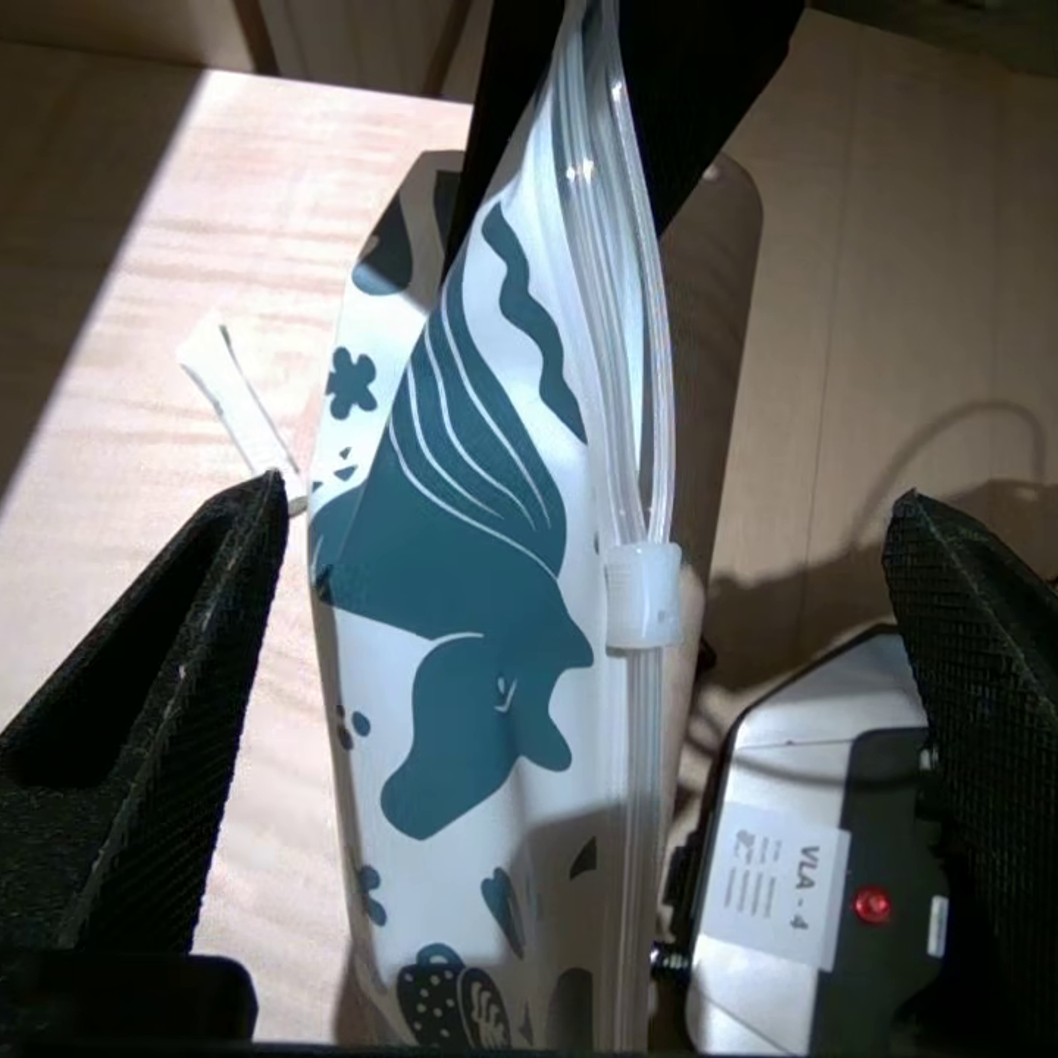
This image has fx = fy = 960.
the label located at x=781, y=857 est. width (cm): 10.3
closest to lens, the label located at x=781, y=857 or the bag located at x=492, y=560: bag
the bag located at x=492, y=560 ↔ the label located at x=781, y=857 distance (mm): 680
